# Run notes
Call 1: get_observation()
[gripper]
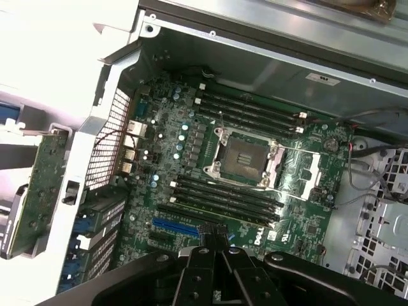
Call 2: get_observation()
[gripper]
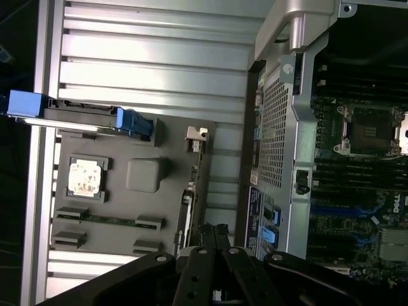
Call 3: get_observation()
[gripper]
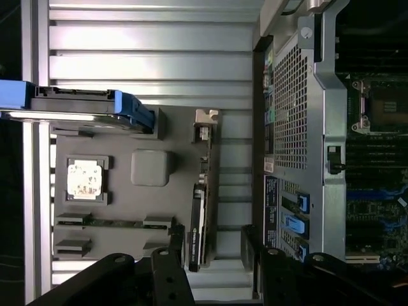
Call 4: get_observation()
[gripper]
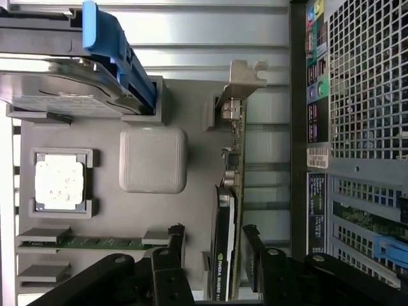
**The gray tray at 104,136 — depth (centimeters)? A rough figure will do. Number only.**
24

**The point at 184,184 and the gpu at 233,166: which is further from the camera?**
gpu at 233,166

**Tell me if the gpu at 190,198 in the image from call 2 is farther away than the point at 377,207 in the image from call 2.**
no

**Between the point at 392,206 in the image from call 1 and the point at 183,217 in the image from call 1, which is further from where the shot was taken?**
point at 183,217 in the image from call 1

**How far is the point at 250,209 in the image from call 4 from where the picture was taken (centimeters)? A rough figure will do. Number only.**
26

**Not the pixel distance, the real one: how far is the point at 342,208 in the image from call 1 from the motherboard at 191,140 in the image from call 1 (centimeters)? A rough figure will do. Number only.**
25

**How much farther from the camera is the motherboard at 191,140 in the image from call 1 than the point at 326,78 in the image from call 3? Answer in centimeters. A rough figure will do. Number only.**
17

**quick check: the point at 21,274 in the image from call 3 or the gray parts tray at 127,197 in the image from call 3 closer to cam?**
gray parts tray at 127,197 in the image from call 3

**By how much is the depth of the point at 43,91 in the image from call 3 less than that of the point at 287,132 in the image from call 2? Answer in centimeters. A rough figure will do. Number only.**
4

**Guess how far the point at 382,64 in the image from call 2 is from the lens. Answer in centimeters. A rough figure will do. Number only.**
34

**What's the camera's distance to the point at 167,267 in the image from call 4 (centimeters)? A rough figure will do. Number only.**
9

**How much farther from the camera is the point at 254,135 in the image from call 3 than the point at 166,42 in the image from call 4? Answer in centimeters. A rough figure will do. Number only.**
8

